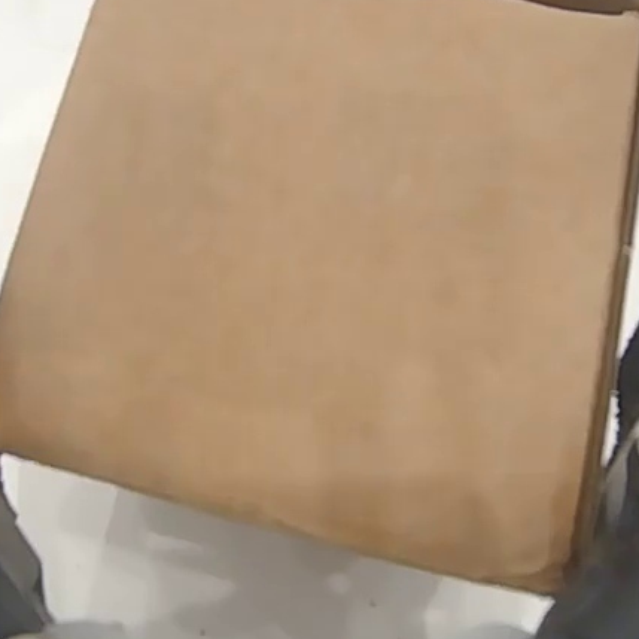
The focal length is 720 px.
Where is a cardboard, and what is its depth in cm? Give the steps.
Pixel: (319, 264)
Edge pixels: (73, 68), (631, 226)
Size in pixels = sqrt((631 - 73)**2 + (226 - 68)**2) = 580 px
Actual size ~ 8.5 cm
Depth = focal length * actual size / size in pixels = 720 * 8.5 / 580 = 10.6 cm
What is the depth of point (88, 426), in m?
0.092
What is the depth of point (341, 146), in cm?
10.2
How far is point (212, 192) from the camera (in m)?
0.102
